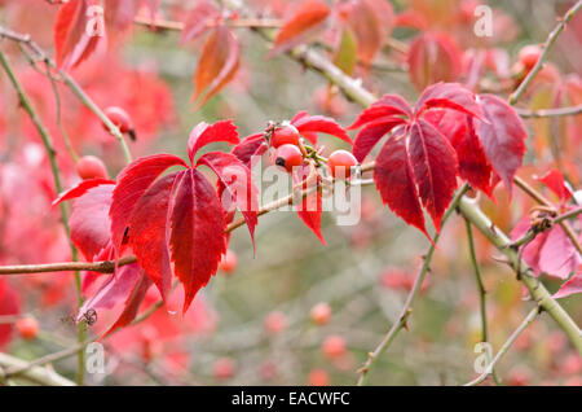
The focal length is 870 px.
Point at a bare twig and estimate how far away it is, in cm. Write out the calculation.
Pixel: (410, 298)
Opposite edges: (364, 384), (467, 184)
Span in pixels = √((467 - 364)² + (384 - 184)²) = 225 px
Physical span ≈ 12.1 cm
Depth = focal length × physical span / span in pixels = 870 × 12.1 / 225 = 46.8 cm
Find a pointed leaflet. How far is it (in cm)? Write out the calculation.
Pixel: (195, 233)
Opposite edges: (185, 310), (197, 171)
Span in pixels = √((197 - 185)² + (310 - 171)²) = 140 px
Physical span ≈ 5.9 cm
Depth = focal length × physical span / span in pixels = 870 × 5.9 / 140 = 36.7 cm
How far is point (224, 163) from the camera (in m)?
0.380
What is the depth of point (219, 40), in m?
0.549
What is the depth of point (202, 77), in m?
0.543
